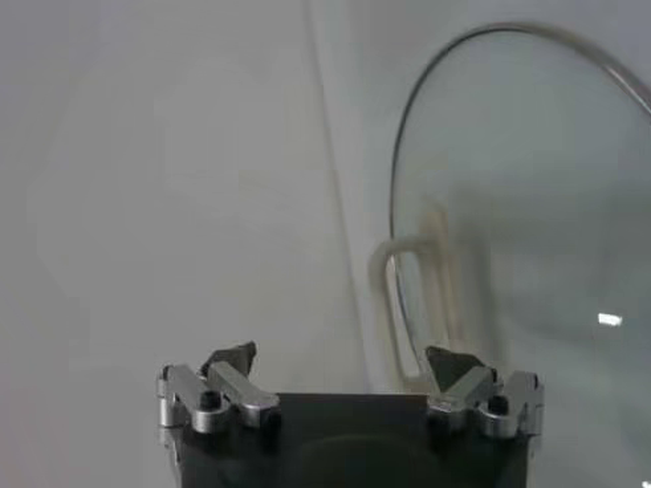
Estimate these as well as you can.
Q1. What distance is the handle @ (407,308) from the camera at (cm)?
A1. Around 36.7 centimetres.

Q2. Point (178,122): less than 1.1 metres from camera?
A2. Yes.

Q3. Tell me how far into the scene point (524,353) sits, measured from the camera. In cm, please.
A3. Around 22.6 centimetres.

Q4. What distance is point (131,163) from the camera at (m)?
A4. Around 0.518 metres.

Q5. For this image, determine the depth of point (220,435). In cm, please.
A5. Around 14.3 centimetres.

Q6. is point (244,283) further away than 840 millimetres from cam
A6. No.

